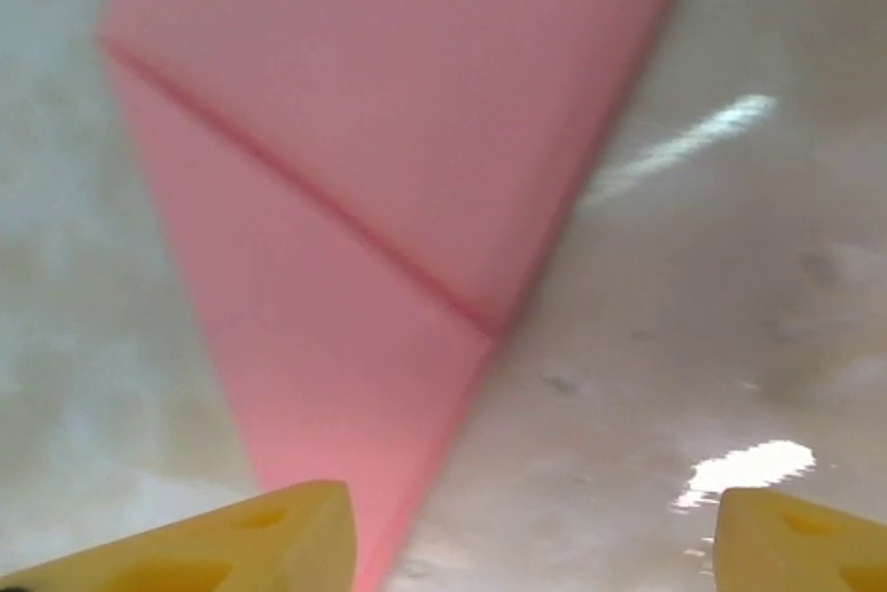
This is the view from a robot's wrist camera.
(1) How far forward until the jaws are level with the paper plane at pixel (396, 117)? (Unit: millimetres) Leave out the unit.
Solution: 53
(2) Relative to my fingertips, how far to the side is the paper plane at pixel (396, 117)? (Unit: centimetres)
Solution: 2.4 left
